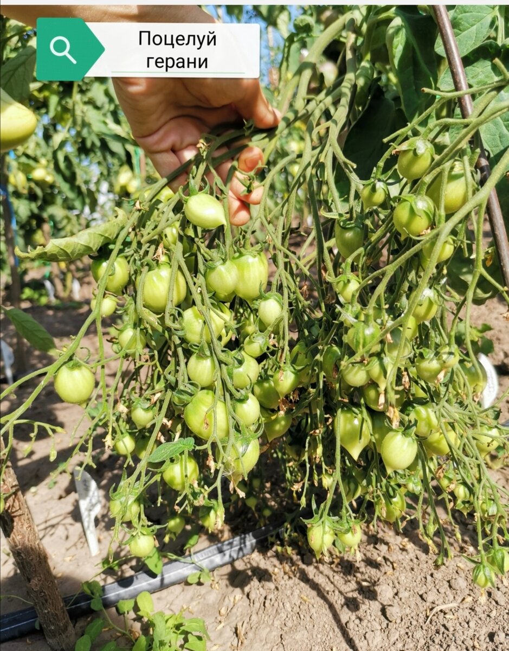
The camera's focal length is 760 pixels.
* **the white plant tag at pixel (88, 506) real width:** 2 cm.
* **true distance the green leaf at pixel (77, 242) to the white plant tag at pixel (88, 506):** 42 cm.
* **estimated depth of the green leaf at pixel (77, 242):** 52 cm.
